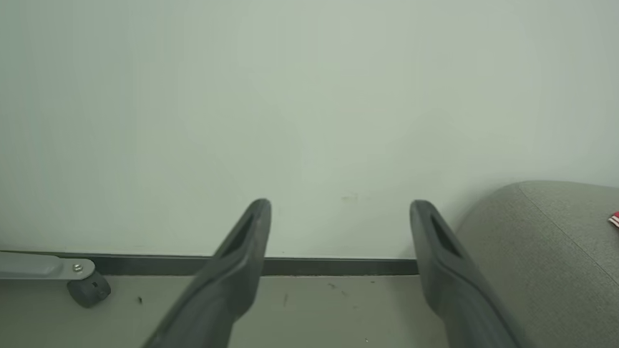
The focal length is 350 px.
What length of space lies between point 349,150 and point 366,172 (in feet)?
0.20

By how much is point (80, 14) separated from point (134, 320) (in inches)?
18.91

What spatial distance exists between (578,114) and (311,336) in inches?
26.95

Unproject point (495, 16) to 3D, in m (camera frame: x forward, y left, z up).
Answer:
(0.523, -0.290, 0.245)

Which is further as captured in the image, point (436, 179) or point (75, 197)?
point (436, 179)

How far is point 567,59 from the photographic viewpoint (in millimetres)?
575

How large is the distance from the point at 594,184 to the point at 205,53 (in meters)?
0.87

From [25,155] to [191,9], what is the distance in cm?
33.3

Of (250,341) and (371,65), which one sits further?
(250,341)

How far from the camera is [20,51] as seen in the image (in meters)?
0.47

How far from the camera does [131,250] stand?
66.6 centimetres

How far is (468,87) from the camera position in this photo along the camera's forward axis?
0.58m

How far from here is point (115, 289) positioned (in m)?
0.65

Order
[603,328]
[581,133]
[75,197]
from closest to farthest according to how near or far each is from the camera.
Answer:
1. [603,328]
2. [75,197]
3. [581,133]

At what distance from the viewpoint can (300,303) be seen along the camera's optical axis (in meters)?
0.70

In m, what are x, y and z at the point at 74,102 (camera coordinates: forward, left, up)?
(0.510, 0.326, 0.100)

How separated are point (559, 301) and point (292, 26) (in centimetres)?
56.2

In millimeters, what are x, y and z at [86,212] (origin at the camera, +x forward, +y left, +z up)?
(605, 372, -65)

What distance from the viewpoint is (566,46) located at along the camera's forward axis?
562 mm

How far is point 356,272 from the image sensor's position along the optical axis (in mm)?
791

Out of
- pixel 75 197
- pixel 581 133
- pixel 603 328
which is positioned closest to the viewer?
pixel 603 328

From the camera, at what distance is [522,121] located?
63.3cm

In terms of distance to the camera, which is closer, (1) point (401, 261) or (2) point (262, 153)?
(2) point (262, 153)
